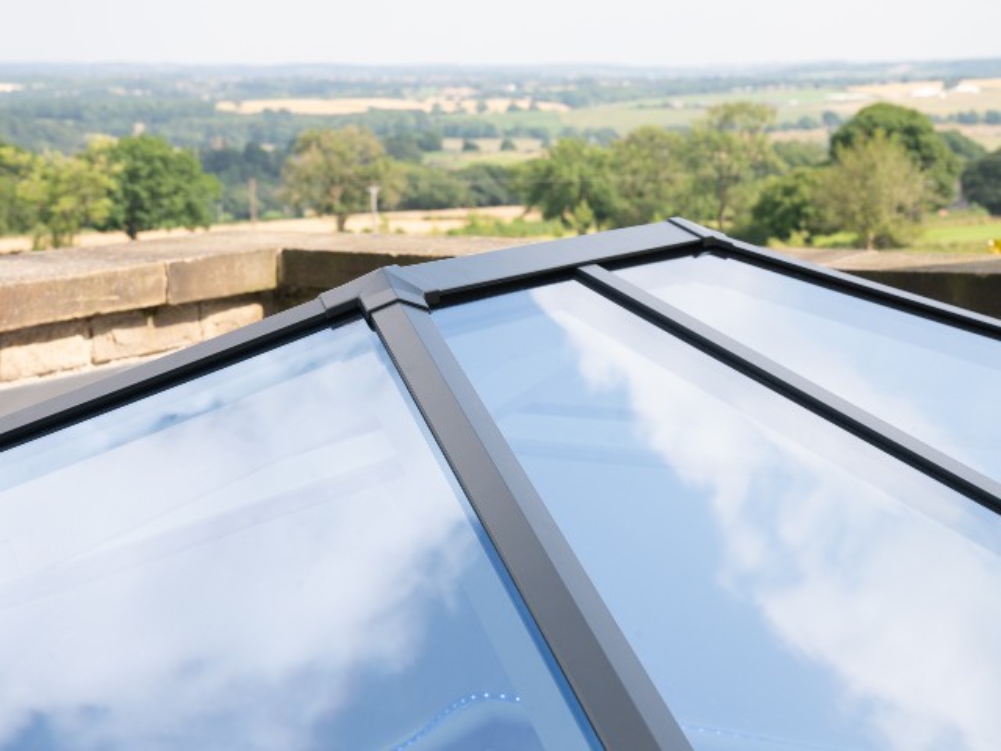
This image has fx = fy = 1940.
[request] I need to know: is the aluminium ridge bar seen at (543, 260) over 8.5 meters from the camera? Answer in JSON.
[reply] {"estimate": false}
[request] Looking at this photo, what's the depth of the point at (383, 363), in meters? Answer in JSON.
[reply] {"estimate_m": 3.84}
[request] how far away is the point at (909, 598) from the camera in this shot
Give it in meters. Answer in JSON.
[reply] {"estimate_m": 3.61}
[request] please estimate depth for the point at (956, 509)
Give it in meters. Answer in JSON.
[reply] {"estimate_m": 3.79}
